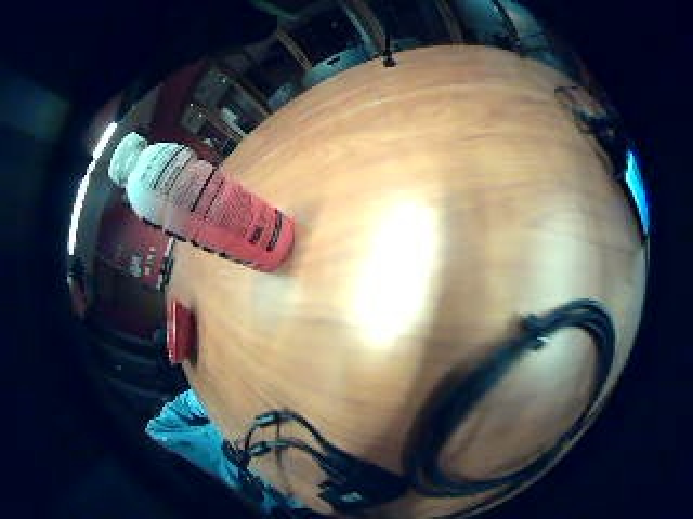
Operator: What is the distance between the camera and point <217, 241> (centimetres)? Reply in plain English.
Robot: Point <217, 241> is at a depth of 9.8 cm.
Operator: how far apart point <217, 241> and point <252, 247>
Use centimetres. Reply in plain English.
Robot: The real-world distance between point <217, 241> and point <252, 247> is approximately 2.8 cm.
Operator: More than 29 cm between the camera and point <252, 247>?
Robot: nope
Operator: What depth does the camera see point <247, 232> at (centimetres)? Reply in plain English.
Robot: The range from the camera to point <247, 232> is 11.1 cm.
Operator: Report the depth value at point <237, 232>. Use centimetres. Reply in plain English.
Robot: The depth of point <237, 232> is 10.5 cm.
